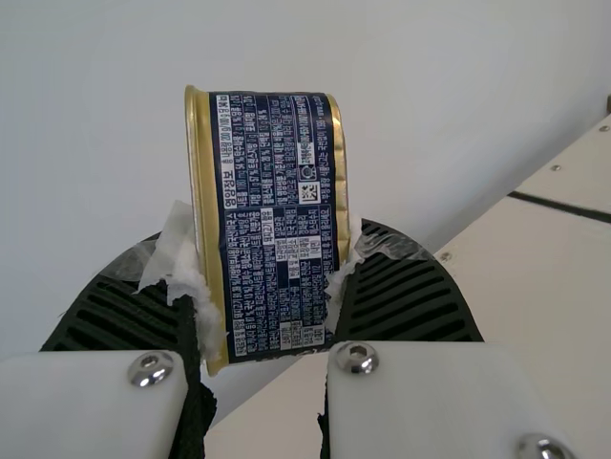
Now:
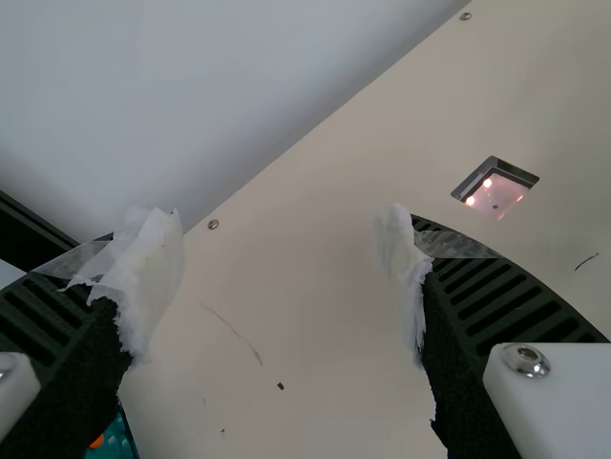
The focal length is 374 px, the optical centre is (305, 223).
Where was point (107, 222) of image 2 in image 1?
out of view
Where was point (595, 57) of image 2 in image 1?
[556, 340]
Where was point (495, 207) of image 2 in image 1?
out of view
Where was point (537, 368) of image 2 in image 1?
on the gripper
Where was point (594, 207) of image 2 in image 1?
out of view
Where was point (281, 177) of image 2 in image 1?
[228, 439]
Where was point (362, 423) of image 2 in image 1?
out of view
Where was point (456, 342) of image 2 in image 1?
on the gripper
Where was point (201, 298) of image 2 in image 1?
out of view
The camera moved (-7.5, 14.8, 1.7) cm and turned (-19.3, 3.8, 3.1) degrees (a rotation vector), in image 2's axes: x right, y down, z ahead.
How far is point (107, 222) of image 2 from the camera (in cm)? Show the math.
In image 1: out of view, so can't triangulate
Estimated depth ≈ 42.6 cm
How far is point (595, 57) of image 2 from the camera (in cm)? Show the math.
In image 1: (556, 340)
Lens distortion: small
Without the rotation = (556, 340) rotated by (19.3, -3.8, -3.1) degrees = (515, 197)
Shift in y = 197 - 57 = 140 px
Pixels from centre = 197 - 223 = -26 px
Depth = (focal length × move down - pixels from centre × move ahead) / shift = (374 × 14.8 - (-26) × 1.7) / 140 = (5535.2 - (-44.2)) / 140 = 5579.4 / 140 = 39.9 cm
